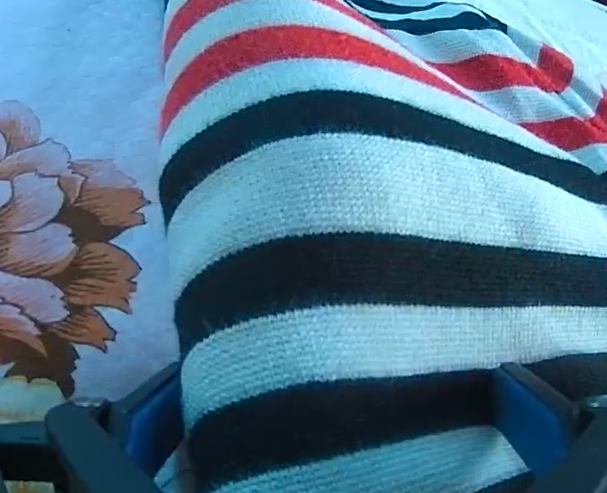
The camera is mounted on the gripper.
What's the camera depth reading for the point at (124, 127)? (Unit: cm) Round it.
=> 22
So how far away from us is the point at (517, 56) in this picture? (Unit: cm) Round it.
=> 25
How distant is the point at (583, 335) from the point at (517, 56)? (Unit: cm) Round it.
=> 16
